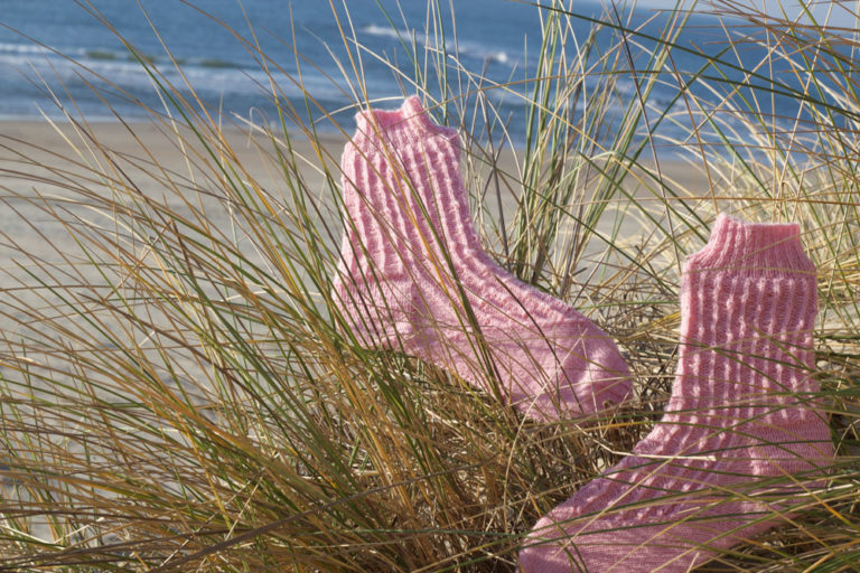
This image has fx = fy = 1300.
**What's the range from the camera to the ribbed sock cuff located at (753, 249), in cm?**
87.7 cm.

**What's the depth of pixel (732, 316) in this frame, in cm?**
87.8 cm.

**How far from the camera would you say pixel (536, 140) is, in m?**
1.152 m.

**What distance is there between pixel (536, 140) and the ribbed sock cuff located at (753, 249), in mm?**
319 mm.

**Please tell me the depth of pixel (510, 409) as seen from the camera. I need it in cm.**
90.8 cm.

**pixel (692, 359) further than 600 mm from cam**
Yes.

